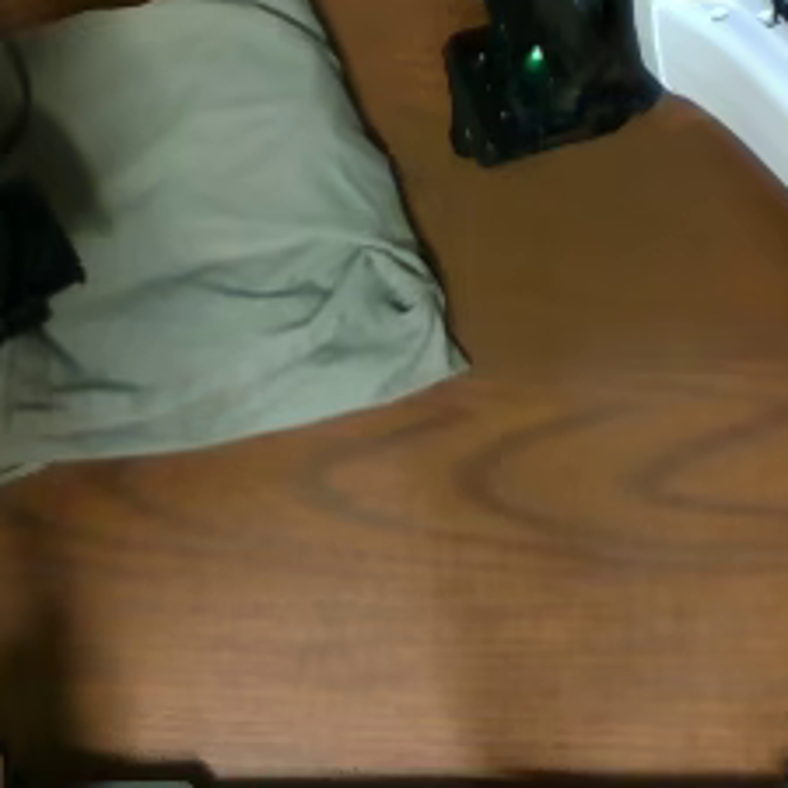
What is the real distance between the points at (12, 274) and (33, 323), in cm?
4.0
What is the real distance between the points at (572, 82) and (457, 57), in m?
0.069
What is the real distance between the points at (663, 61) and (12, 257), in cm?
33.1
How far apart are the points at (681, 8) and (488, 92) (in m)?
0.205
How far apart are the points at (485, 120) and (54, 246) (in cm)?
22.4
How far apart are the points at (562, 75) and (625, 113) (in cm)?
7.3
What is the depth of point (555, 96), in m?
0.785
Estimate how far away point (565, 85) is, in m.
0.772
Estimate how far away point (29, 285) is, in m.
0.789
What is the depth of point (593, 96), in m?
0.777
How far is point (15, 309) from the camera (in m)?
0.785
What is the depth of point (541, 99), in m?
0.794
